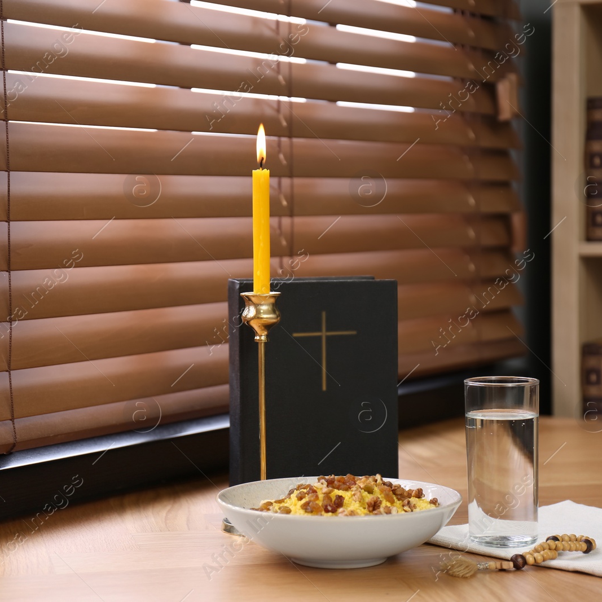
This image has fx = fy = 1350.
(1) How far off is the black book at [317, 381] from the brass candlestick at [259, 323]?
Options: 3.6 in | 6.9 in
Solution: 6.9 in
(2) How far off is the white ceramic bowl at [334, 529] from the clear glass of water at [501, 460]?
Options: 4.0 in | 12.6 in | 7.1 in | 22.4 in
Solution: 7.1 in
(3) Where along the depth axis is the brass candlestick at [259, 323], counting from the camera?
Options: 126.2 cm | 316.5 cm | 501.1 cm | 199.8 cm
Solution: 126.2 cm
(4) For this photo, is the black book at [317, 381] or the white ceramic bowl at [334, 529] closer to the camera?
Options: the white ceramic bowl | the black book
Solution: the white ceramic bowl
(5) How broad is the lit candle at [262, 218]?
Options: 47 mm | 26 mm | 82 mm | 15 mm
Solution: 15 mm
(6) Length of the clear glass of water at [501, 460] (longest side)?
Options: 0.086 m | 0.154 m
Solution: 0.154 m
